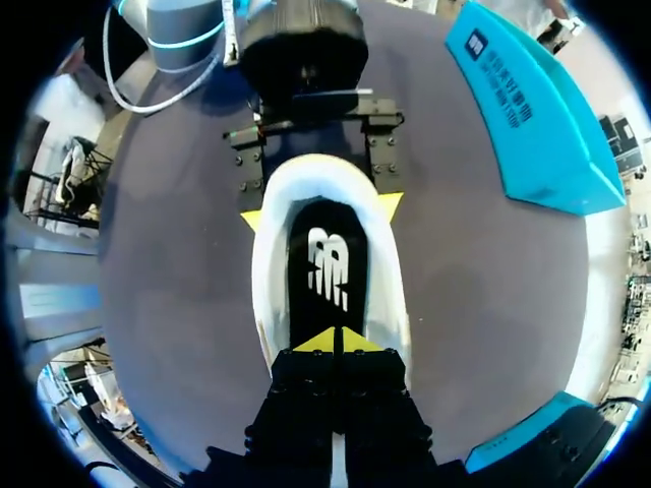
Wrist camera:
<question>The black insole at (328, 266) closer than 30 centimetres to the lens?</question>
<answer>Yes.</answer>
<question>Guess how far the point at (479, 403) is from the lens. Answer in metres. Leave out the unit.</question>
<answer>0.191</answer>
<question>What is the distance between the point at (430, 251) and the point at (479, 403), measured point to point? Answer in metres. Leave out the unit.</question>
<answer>0.235</answer>
